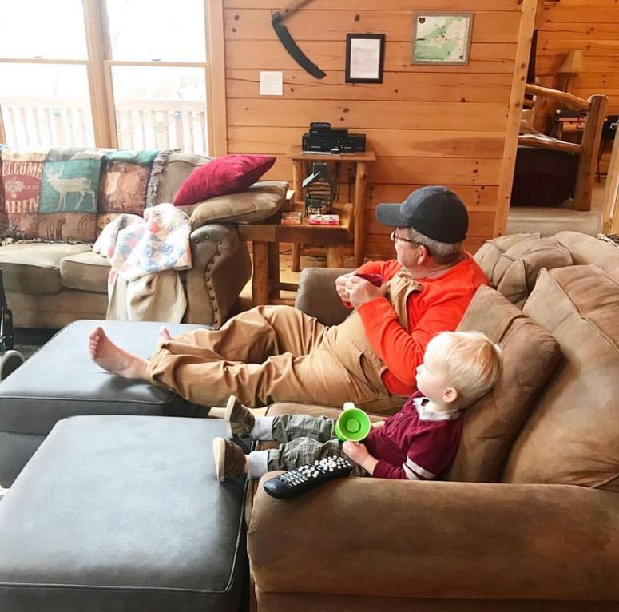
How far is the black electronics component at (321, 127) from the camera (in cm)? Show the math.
Opposite edges: (309, 128), (331, 128)
Physical size ≈ 14.5 cm
Size in the image = 331 − 309 = 22 px
Focal length ≈ 600 px
Distance = focal length × physical size / size in the image = 600 × 14.5 / 22 = 395.5 cm
